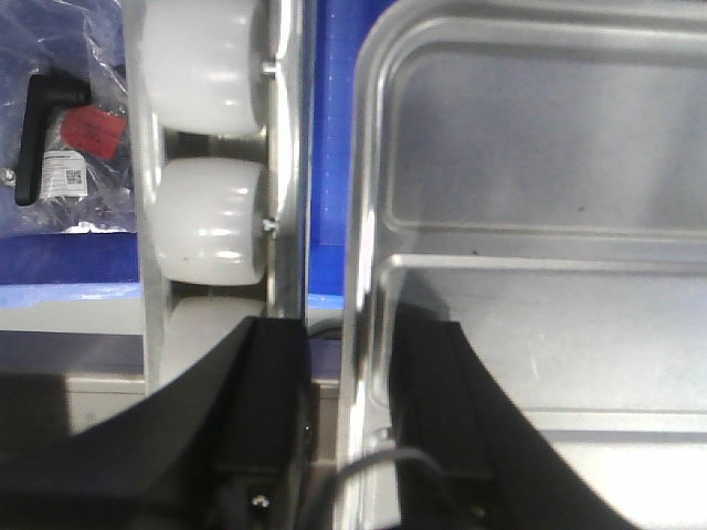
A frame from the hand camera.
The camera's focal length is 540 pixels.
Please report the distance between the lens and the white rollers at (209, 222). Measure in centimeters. 12.3 cm
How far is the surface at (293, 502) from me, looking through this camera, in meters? 0.090 m
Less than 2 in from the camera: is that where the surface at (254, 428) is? No
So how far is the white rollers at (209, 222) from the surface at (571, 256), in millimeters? 80 mm
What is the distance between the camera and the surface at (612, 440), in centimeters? 13.1 cm
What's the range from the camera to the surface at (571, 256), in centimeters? 11.8 cm
